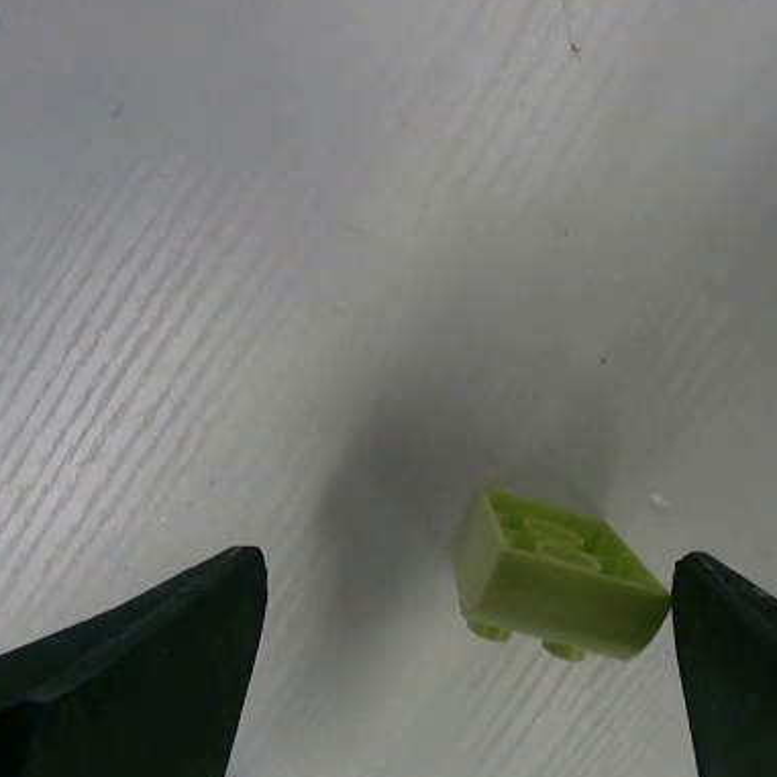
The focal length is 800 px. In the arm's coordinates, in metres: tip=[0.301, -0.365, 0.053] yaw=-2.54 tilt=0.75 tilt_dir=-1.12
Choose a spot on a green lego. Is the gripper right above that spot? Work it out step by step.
Green lego: pixel (547, 572)
Where the gripper would land: (461, 567)
Gap right in the image ≈ 0.013 m
Gap up in the image ≈ 0.003 m
Image right, in the arm's axes = (cos(yaw), sin(yaw)) = (cos(-2.54), sin(-2.54)) = (-0.824, -0.566)
Image up, in the arm's axes = (-sin(yaw), cos(yaw)) = (0.566, -0.824)
Move = gap right × image right + gap up × image up = 0.013 × (-0.824, -0.566) + 0.003 × (0.566, -0.824) = (-0.009, -0.010) m
New position = tip + move = (0.301, -0.365) + (-0.009, -0.010) = (0.292, -0.375) m
Length of the move = √((-0.009)² + (-0.010)²) = 0.013 m
Lined up (within 0.02 m)? 0.013 < 0.02, so yes
